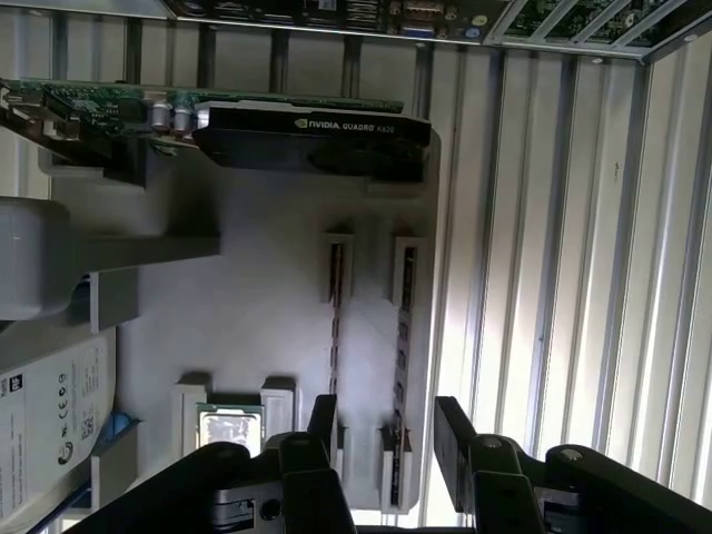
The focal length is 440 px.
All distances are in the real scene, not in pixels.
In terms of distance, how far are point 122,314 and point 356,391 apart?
0.424 ft

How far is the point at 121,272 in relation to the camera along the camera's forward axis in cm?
22.0

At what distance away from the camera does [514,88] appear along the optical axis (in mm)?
235

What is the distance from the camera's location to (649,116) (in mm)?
238

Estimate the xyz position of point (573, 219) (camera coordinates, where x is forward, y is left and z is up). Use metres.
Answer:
(0.243, -0.120, 0.029)

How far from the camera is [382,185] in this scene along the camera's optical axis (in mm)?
222

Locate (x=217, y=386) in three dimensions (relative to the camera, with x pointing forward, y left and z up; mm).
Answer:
(243, 77, -64)

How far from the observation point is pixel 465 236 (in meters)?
0.242

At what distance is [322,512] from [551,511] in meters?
0.059

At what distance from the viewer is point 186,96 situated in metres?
0.159

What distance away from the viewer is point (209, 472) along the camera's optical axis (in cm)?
9.6

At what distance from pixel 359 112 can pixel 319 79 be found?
91 millimetres

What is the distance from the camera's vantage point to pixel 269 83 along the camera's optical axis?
23.5 centimetres

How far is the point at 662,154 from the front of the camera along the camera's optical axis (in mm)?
240

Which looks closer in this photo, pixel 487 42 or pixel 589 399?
pixel 487 42

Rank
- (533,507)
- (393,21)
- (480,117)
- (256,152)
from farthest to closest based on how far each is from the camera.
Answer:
(480,117), (393,21), (256,152), (533,507)

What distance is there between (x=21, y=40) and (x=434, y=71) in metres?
0.221

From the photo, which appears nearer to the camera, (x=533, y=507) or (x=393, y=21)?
(x=533, y=507)

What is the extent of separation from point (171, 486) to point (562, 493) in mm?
87

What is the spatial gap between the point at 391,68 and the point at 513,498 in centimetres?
21.4

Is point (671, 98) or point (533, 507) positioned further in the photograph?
point (671, 98)

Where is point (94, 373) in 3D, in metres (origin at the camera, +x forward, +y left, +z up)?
(0.216, 0.131, -0.050)

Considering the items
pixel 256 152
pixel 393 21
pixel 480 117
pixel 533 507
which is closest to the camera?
pixel 533 507
